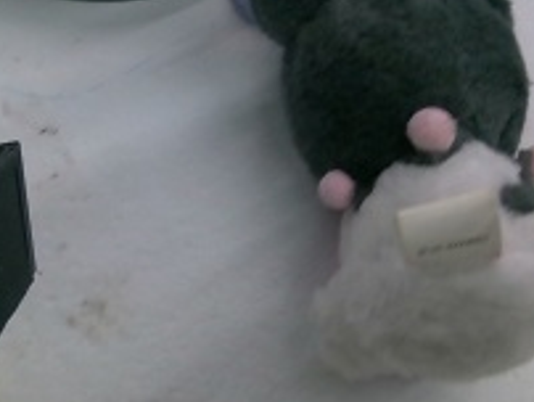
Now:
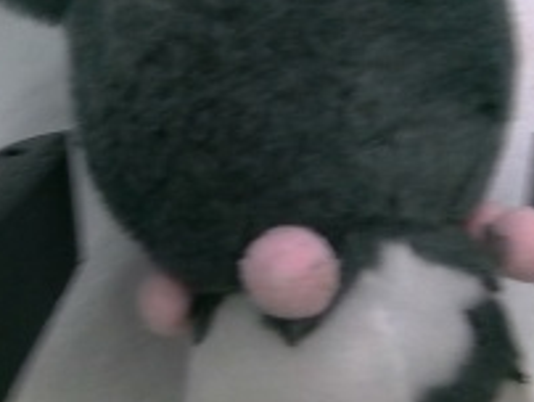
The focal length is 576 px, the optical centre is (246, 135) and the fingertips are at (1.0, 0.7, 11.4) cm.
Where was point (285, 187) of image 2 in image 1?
[430, 91]
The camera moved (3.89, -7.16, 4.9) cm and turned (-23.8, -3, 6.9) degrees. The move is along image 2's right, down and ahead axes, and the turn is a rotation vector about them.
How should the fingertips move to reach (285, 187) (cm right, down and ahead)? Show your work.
In image 1: (430, 91)
Lens distortion: small
Without the rotation = (430, 91) rotated by (23.8, 3, -6.9) degrees = (469, -206)
Disparity in y = -206 - 187 = -393 px
Pixels from centre = -206 - 135 = -341 px
Depth = (focal length × move down - pixels from centre × move ahead) / disparity = (576 × (-7.16) - (-341) × 4.9) / (-393) = (-4124.16 - (-1670.9)) / (-393) = -2453.26 / (-393) = 6.2 cm
Right of the camera = (x - centre x) × depth / focal length = (285 - 246) × 6.2 / 576 = 0.4 cm
Down from the camera = (y - centre y) × depth / focal length = (187 - 135) × 6.2 / 576 = 0.6 cm
From the fingertips = (right, down, depth) - fingertips = (0.4, 0.6, 6.2) - (1.0, 0.7, 11.4) = (-0.6, -0.1, -5.2) cm
Would the fingertips close on that exact spot? maybe
